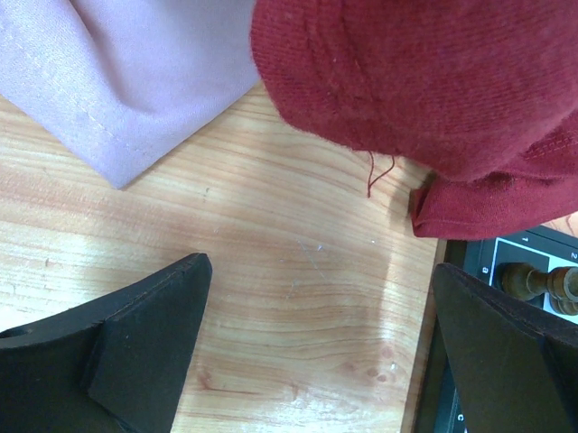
From the viewpoint of this photo, the point at (480, 214) is 15 cm away.
In this photo, of the point at (470, 401) and the point at (287, 295), the more distant one is the point at (287, 295).
The point at (224, 184) is at a depth of 16 cm.
From where the picture was taken, the point at (232, 164) is about 16 cm away.
The distance from the camera to the point at (164, 82) is 14 cm.
The camera sees the point at (184, 80) at a depth of 15 cm.
